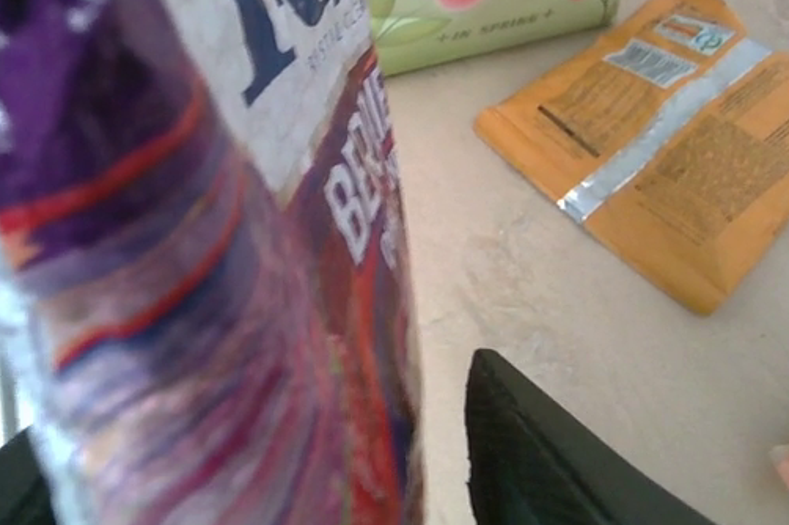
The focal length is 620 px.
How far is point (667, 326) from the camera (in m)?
0.299
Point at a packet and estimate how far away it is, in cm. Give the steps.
Pixel: (667, 139)
Edge pixels: (582, 53), (787, 219)
Size in the image = √((787 - 582)² + (219 - 53)²) = 264 px
Actual size ≈ 14.3 cm
Distance from the camera = focal length · actual size / size in the image = 620 · 14.3 / 264 = 33.6 cm
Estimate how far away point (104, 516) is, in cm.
5.5
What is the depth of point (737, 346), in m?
0.289
